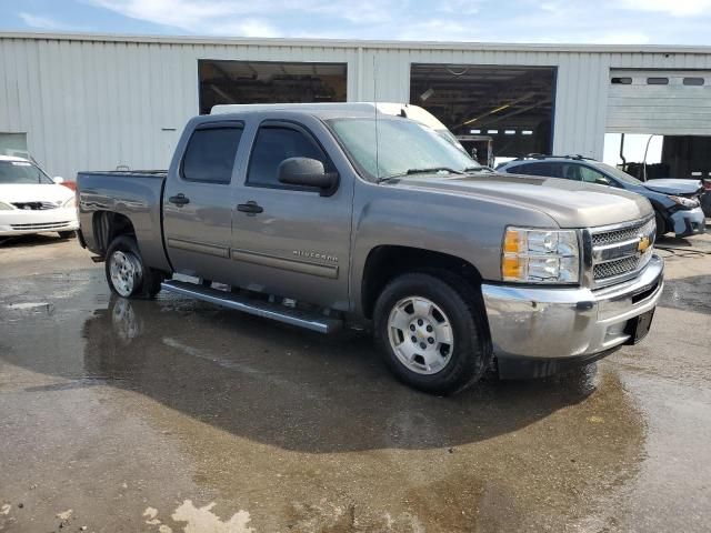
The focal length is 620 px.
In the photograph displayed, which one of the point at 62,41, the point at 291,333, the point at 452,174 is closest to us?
the point at 452,174

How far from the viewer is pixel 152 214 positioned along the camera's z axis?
5.83m

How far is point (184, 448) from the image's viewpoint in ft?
10.9

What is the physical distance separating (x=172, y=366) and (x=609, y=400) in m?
3.06

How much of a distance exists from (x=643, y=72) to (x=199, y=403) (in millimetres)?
16484

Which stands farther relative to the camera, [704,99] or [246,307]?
[704,99]

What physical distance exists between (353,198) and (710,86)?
54.4ft

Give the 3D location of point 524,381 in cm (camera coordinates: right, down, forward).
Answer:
(118, 80, 434)

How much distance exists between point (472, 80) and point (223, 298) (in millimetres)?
17249

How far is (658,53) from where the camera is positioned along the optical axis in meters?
16.5

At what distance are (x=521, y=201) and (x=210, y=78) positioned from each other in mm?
18691

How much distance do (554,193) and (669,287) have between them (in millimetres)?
4820

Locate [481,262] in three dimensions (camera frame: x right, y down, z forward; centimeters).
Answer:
(72, -2, 355)

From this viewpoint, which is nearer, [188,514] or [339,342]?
[188,514]

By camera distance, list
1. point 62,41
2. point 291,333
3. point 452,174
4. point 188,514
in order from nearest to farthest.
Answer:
1. point 188,514
2. point 452,174
3. point 291,333
4. point 62,41

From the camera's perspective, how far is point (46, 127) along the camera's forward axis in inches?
646

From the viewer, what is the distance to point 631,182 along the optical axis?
1141 cm

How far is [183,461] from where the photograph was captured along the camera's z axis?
3.18 meters

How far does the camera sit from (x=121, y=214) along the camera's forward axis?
634 cm

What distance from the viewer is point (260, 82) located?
21.6 metres

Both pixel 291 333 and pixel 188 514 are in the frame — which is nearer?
pixel 188 514

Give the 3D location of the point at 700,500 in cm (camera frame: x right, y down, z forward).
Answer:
(159, 108, 286)

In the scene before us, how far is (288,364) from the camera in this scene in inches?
183
